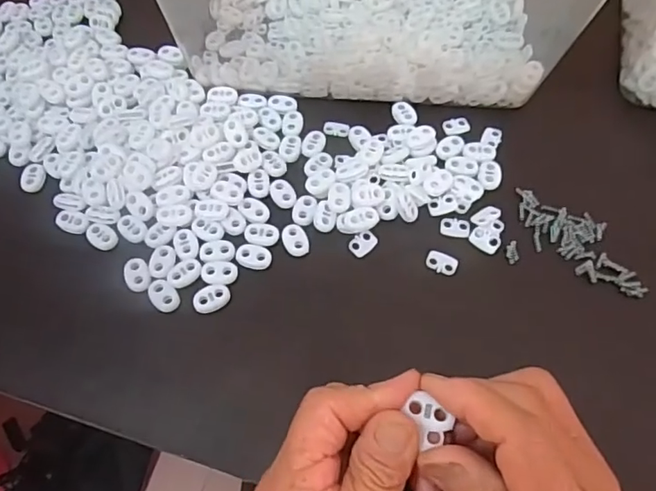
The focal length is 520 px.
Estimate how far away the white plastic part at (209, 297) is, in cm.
31.7
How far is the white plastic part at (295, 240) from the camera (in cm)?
33.6
